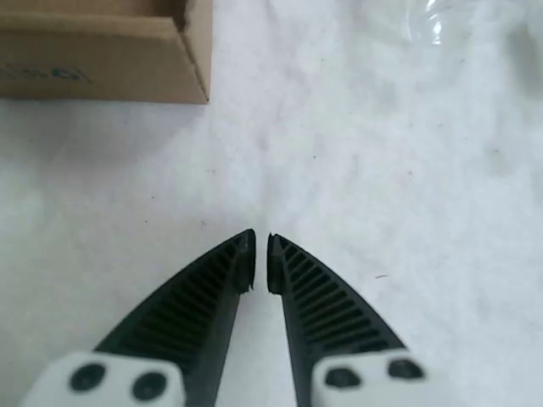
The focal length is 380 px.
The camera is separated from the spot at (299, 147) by 15cm.
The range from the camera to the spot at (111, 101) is 15cm.
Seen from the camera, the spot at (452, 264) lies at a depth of 16cm.
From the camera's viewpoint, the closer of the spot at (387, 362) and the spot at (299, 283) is the spot at (387, 362).
